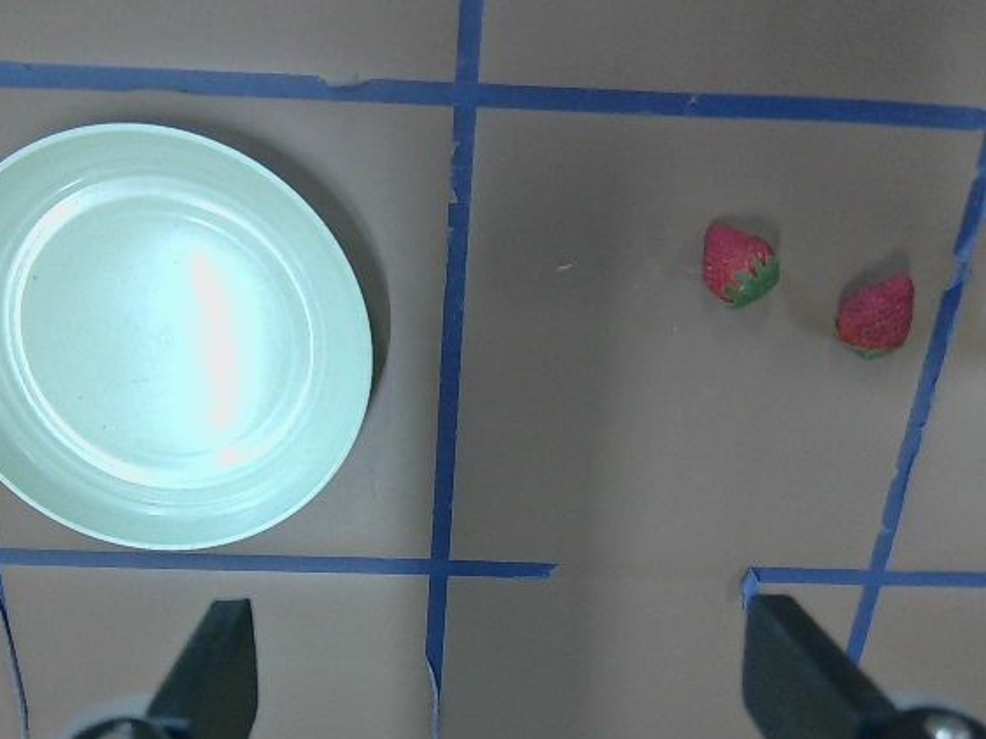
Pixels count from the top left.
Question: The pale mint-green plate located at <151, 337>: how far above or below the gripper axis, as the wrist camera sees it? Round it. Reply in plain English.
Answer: Shift 0.03 m up to line up.

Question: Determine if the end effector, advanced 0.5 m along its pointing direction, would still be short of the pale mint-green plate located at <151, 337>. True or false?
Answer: False.

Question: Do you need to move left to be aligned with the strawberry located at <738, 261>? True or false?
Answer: False.

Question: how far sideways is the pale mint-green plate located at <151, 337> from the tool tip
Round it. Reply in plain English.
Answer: Best guess: 0.15 m left.

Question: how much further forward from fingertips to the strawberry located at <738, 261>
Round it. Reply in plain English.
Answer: 0.22 m from the fingertips.

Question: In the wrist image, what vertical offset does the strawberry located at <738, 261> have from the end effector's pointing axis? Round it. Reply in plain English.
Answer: 0.06 m up in the wrist view.

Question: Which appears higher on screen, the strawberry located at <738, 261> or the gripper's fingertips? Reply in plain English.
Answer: In the picture, the strawberry located at <738, 261> appears higher than the gripper's fingertips.

